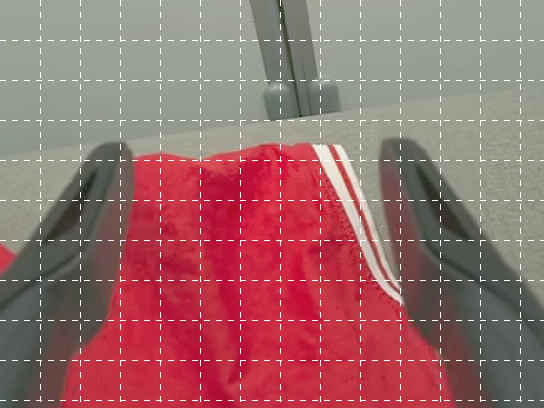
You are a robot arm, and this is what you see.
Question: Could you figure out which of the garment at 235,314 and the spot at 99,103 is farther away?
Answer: spot at 99,103

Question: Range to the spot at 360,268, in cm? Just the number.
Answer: 32.2

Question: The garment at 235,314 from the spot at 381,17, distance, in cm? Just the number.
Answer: 60.7

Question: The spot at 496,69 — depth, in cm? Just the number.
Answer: 83.5

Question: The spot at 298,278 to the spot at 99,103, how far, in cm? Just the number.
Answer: 68.7

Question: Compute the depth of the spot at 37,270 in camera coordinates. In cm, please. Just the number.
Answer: 8.2

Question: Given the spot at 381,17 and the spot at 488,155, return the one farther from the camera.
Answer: spot at 381,17

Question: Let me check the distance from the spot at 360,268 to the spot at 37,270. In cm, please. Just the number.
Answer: 25.3

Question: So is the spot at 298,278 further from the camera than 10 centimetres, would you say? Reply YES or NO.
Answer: YES

